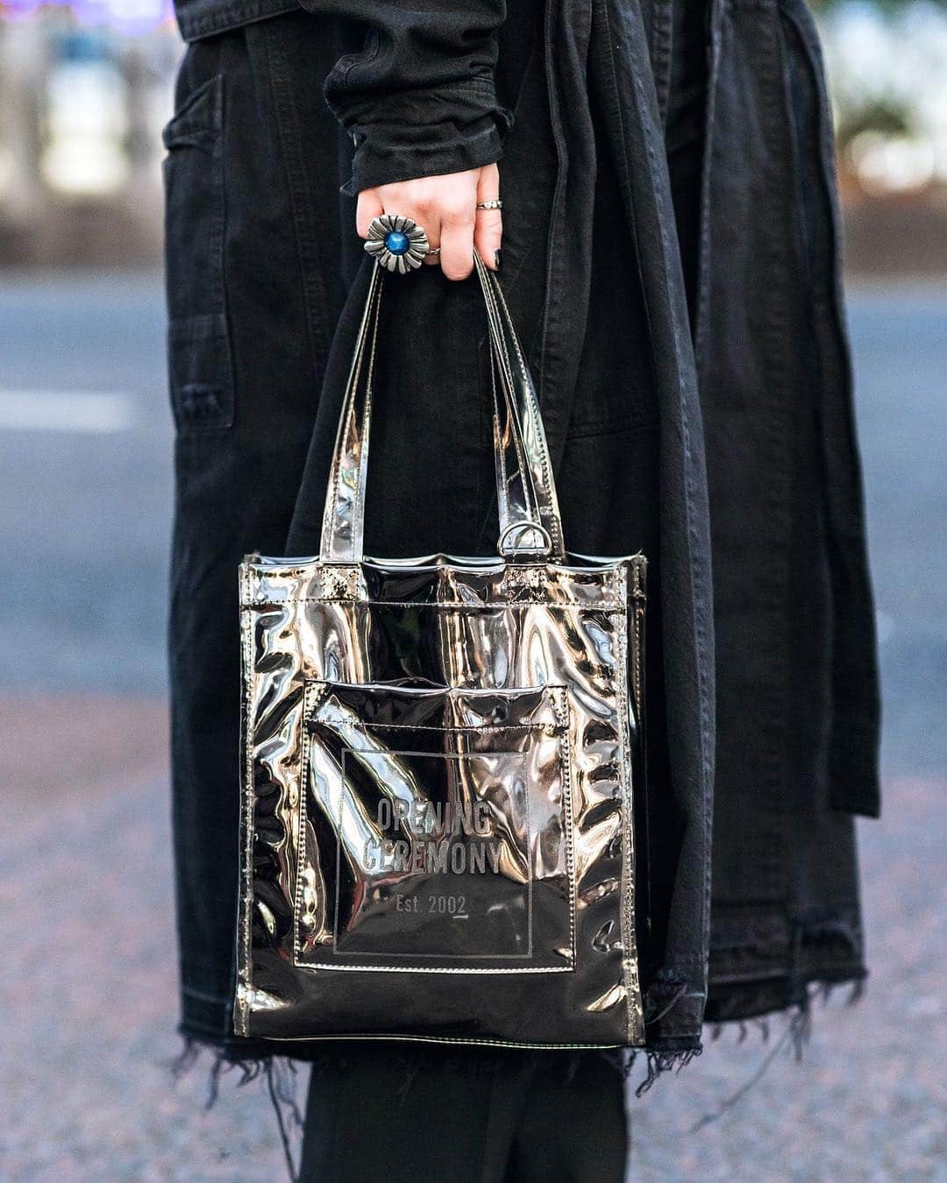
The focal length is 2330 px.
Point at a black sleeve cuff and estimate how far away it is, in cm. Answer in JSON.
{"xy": [423, 134], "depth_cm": 130.7}
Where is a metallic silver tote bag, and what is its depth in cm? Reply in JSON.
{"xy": [442, 766], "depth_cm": 129.2}
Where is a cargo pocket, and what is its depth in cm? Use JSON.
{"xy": [198, 263], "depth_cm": 144.1}
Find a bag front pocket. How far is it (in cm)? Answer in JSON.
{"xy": [436, 831], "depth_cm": 129.5}
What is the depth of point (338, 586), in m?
1.316
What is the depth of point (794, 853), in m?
1.552
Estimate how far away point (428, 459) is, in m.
1.368
